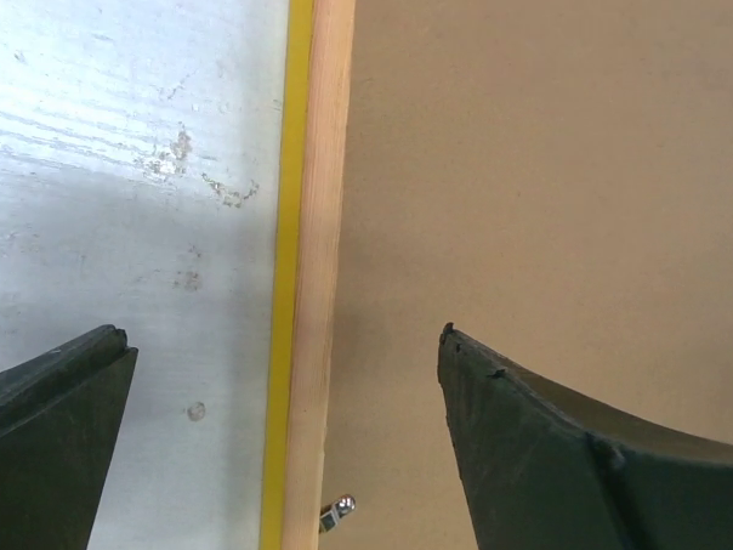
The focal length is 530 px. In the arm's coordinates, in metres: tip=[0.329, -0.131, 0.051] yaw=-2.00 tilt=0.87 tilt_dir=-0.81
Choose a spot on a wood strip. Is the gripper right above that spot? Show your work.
Wood strip: at (339, 29)
Spot straight below the gripper: (241, 316)
Gap right in the picture ≈ 0.026 m
Gap up in the picture ≈ 0.094 m
Picture right, in the arm's axes = (cos(yaw), sin(yaw)) = (cos(-2.00), sin(-2.00)) = (-0.416, -0.909)
Picture up, in the arm's axes = (-sin(yaw), cos(yaw)) = (0.909, -0.416)
Move = gap right × picture right + gap up × picture up = 0.026 × (-0.416, -0.909) + 0.094 × (0.909, -0.416) = (0.075, -0.063) m
Goal = tip + move = (0.329, -0.131) + (0.075, -0.063) = (0.404, -0.194) m
Distance to move = √(0.075² + (-0.063)²) = 0.098 m
Lined up (within 0.02 m)? 0.098 ≥ 0.02, so no
